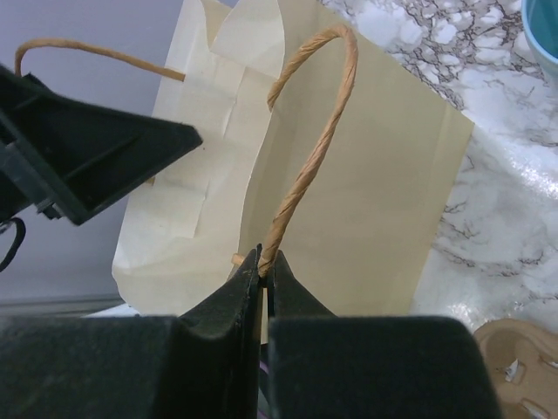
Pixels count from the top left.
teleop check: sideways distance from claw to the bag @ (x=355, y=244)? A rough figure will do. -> right by 7 cm
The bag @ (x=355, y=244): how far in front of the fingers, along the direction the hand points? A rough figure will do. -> around 8 cm
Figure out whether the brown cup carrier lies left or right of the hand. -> right
